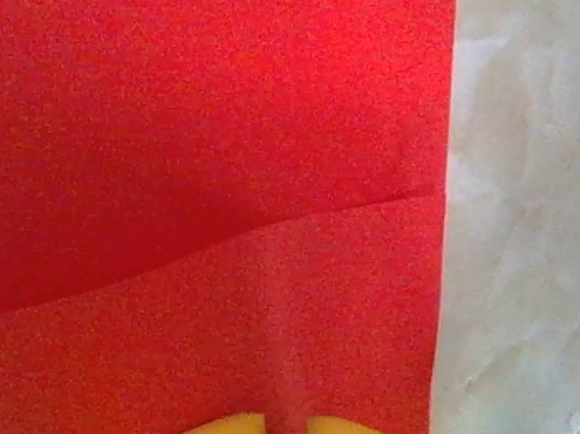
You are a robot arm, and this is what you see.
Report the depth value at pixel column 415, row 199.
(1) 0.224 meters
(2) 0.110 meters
(2)

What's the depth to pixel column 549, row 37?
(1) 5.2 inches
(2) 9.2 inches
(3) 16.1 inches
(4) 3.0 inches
(1)

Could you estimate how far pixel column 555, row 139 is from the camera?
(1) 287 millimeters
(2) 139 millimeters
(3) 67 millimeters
(2)

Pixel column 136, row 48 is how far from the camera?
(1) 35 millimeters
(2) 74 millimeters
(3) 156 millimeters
(2)

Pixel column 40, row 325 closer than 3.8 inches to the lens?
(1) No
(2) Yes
(2)

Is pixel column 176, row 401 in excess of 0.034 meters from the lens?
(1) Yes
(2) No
(1)

